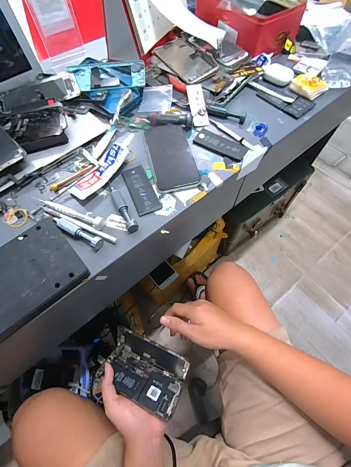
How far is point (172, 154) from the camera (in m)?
0.392
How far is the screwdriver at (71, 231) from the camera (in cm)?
32.6
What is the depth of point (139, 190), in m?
0.363
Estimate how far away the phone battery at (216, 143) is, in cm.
40.7
